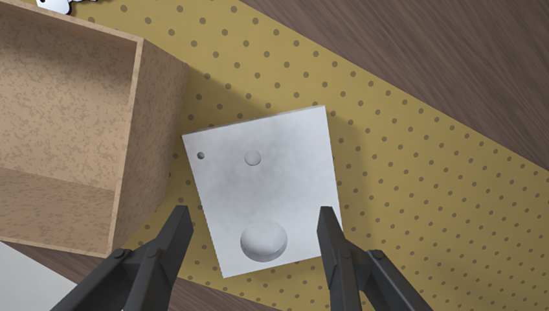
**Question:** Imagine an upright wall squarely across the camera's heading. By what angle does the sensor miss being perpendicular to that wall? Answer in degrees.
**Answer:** 13°.

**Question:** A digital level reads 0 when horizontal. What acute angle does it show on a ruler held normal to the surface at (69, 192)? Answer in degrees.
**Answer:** 0°.

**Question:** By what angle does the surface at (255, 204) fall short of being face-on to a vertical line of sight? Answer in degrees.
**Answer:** 0°.

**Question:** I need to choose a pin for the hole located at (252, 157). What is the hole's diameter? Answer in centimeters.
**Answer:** 1.3 cm.

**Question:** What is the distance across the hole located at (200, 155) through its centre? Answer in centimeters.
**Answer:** 0.6 cm.

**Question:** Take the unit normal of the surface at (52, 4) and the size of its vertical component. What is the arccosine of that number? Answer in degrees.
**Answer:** 0°.

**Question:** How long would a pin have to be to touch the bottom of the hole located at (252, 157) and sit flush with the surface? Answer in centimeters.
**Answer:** 0.4 cm.

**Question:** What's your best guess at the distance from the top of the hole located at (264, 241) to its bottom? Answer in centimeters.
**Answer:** 0.9 cm.

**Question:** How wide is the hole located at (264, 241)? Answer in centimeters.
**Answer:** 4.1 cm.

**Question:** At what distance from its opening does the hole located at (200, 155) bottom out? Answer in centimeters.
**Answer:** 0.7 cm.

